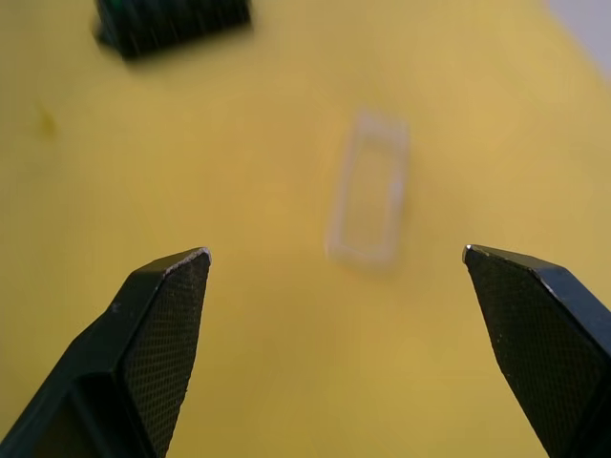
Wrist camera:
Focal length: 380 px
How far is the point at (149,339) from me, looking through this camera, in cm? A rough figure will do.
It's about 6 centimeters away.
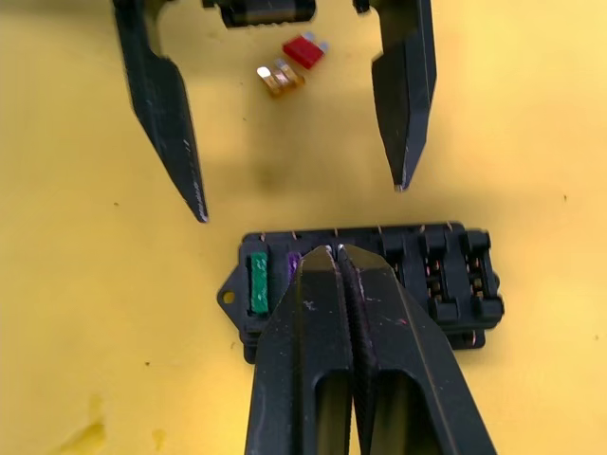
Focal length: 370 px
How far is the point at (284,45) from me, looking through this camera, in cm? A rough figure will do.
It's about 18 centimeters away.
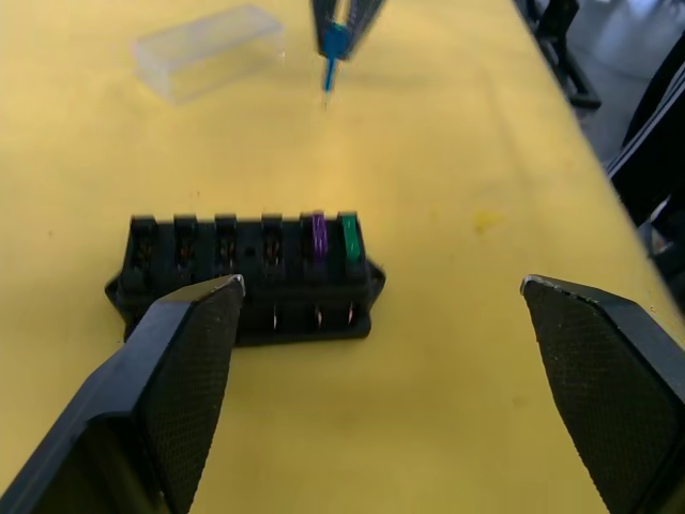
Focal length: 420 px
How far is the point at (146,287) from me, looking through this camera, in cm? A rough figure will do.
It's about 14 centimeters away.
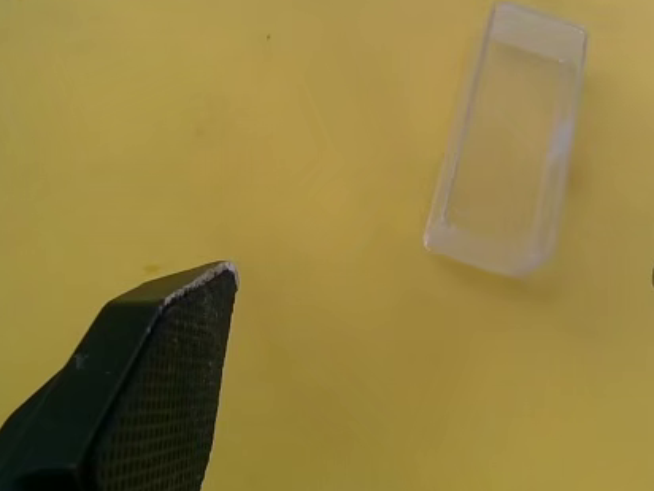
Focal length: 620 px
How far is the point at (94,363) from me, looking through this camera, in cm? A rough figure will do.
It's about 7 centimeters away.
